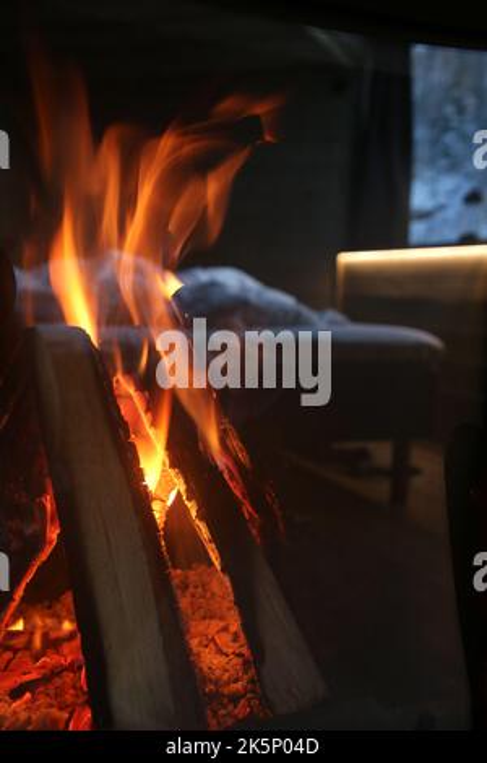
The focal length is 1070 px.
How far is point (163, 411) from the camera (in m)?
0.787
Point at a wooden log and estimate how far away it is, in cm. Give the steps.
Position in the image: (111, 544)
Endpoints: (56, 327), (156, 726)
Size in the image = sqrt((156 - 56)^2 + (726 - 327)^2) = 411 px
Real size: about 27.0 cm
Depth = focal length * real size / size in the image = 1070 * 27.0 / 411 = 70.3 cm
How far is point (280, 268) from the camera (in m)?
0.878
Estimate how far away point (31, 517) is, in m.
0.763
